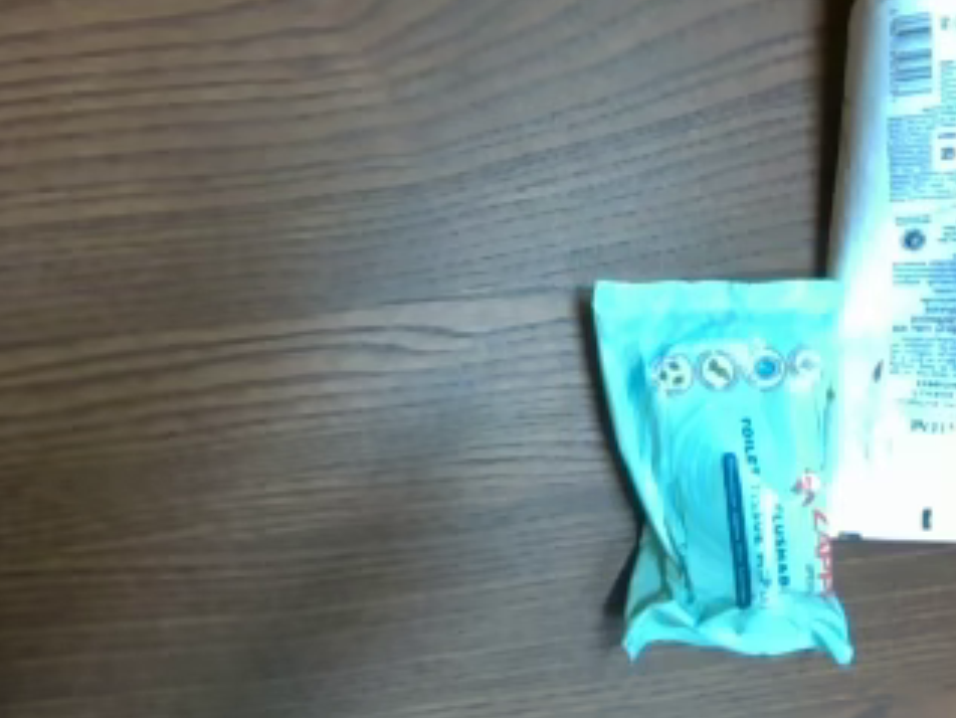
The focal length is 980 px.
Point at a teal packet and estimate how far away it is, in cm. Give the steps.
Pixel: (716, 348)
Opposite edges: (716, 281), (729, 648)
Span in the image = sqrt((729 - 716)^2 + (648 - 281)^2) = 367 px
True span: about 12.1 cm
Distance from the camera = focal length * true span / span in the image = 980 * 12.1 / 367 = 32.3 cm
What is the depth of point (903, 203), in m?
0.32
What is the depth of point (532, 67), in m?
0.34
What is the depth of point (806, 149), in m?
0.35
